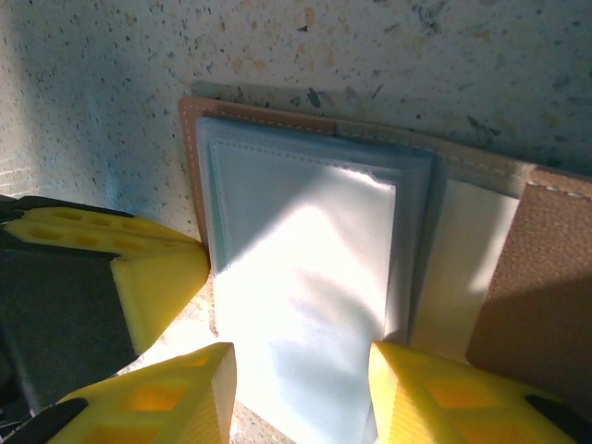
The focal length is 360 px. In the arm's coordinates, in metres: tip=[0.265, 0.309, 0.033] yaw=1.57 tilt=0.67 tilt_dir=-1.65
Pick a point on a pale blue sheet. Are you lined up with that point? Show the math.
Pale blue sheet: pixel (305, 296)
Going straight down, the gripper lands at: (330, 333)
Offset right in the picture ≈ -0.009 m
Offset up in the picture ≈ 0.009 m
Picture right, in the arm's axes = (cos(yaw), sin(yaw)) = (cos(1.57), sin(1.57)) = (0.001, 1.000)
Picture up, in the arm's axes = (-sin(yaw), cos(yaw)) = (-1.000, 0.001)
Move = offset right × picture right + offset up × picture up = -0.009 × (0.001, 1.000) + 0.009 × (-1.000, 0.001) = (-0.009, -0.009) m
New position = tip + move = (0.265, 0.309) + (-0.009, -0.009) = (0.256, 0.300) m
Distance to move = √((-0.009)² + (-0.009)²) = 0.013 m
Lined up (within 0.02 m)? 0.013 < 0.02, so yes
